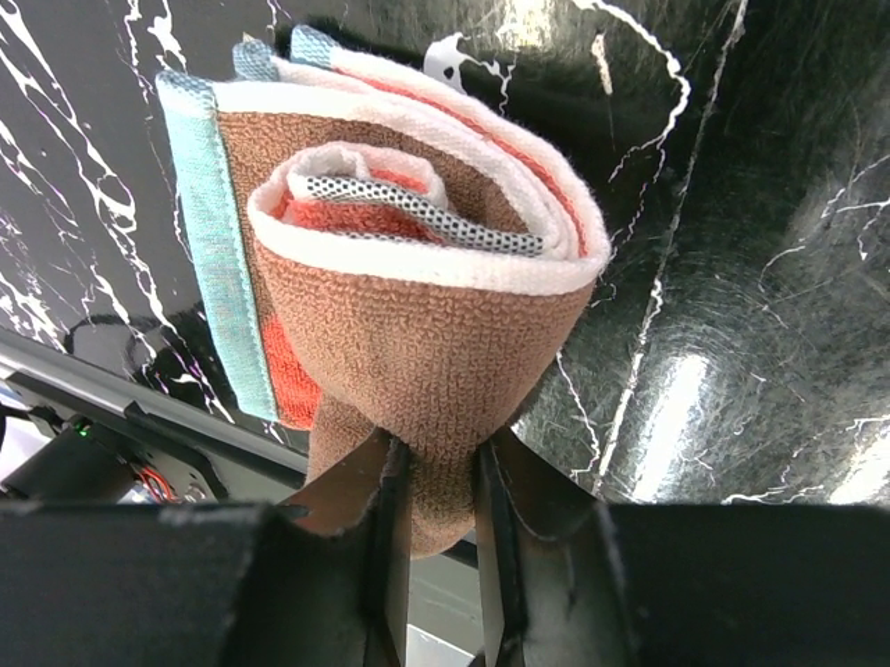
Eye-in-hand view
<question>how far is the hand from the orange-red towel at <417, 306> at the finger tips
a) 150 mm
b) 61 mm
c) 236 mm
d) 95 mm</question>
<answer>b) 61 mm</answer>
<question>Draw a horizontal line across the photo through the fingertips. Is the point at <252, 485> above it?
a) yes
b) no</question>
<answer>b) no</answer>
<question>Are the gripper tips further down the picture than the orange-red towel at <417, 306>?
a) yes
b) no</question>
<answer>a) yes</answer>
